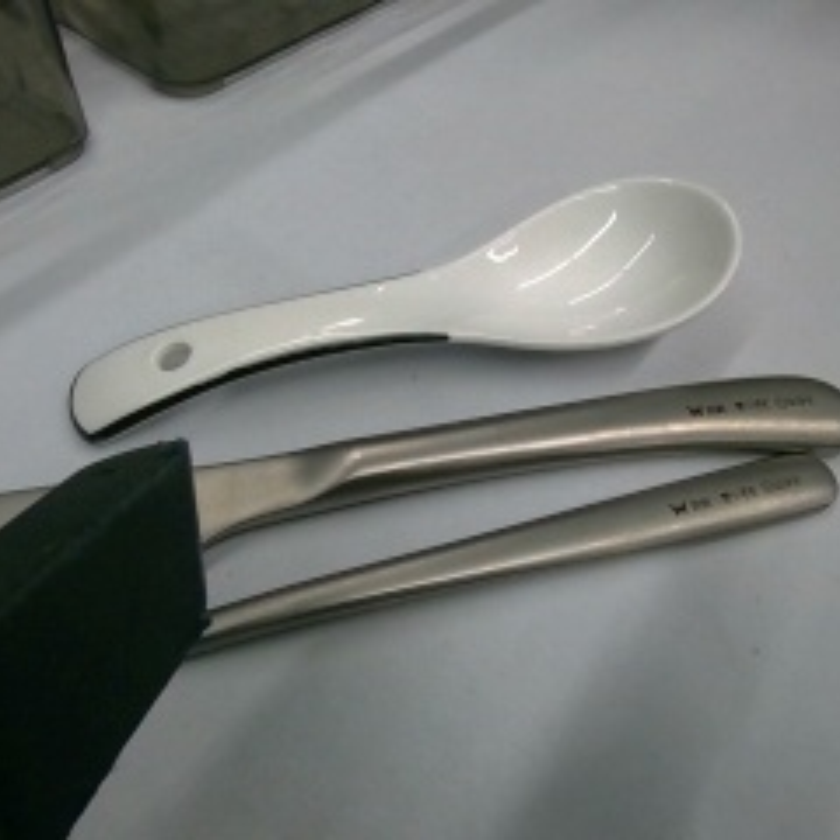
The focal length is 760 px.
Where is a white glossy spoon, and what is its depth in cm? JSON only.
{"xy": [610, 267], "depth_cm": 16.4}
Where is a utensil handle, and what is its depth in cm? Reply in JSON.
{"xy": [743, 498], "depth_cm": 14.2}
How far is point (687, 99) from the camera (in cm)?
23.1
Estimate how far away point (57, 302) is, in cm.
15.2
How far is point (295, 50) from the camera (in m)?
0.214
